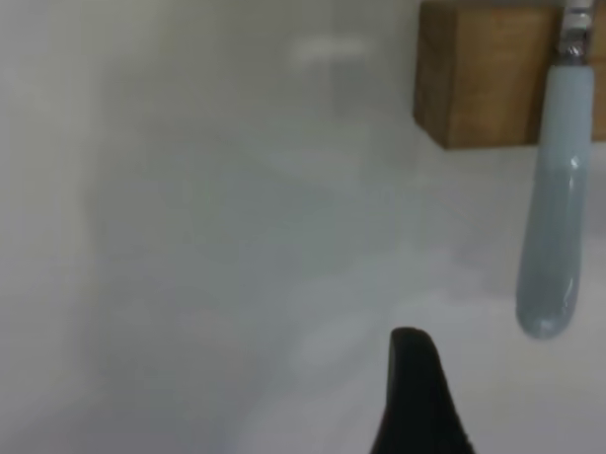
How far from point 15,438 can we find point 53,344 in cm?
4.1

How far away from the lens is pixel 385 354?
207 millimetres

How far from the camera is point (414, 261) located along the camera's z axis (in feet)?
0.638

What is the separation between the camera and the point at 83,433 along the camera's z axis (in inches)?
8.23

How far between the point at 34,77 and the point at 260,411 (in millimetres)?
128

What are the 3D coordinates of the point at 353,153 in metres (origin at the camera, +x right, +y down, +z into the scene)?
(0.015, -0.022, 0.180)

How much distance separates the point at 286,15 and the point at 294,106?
0.080ft

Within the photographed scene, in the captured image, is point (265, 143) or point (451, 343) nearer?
point (265, 143)

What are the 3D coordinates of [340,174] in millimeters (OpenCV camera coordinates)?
(11, -16, 182)

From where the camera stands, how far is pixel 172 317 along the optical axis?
19.5cm

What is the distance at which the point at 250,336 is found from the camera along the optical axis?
0.656ft

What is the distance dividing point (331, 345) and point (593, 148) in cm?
10.4

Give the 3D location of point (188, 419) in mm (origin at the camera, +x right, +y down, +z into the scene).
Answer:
(-40, 67, 210)

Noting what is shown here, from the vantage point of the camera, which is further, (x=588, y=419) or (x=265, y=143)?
(x=588, y=419)

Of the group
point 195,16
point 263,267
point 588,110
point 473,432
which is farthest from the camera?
point 473,432

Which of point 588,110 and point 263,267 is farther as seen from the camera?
point 263,267

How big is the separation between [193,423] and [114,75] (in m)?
0.119

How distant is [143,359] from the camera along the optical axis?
20.0cm

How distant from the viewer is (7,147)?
0.563 feet

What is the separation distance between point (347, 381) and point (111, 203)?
9.9cm

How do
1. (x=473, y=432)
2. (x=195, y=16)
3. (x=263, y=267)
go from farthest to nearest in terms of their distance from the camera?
(x=473, y=432)
(x=263, y=267)
(x=195, y=16)

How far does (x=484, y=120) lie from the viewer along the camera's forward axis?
0.483ft

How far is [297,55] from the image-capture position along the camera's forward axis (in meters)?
0.169
